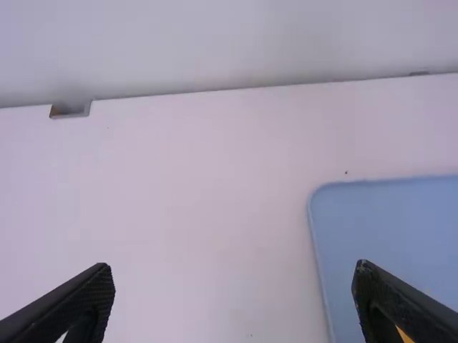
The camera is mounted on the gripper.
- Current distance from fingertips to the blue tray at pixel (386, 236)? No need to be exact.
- About 31 cm
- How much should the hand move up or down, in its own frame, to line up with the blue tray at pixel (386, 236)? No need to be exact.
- Down 14 cm
